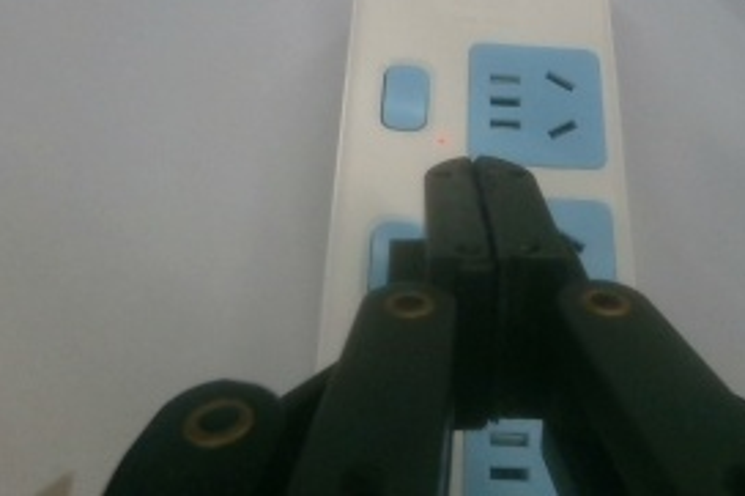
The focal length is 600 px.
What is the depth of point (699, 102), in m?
0.190
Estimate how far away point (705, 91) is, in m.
0.192
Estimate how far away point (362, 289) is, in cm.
13.3
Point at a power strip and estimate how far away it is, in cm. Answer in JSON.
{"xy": [480, 78], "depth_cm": 15.4}
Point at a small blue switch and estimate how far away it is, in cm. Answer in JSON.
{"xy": [406, 78], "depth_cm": 15.3}
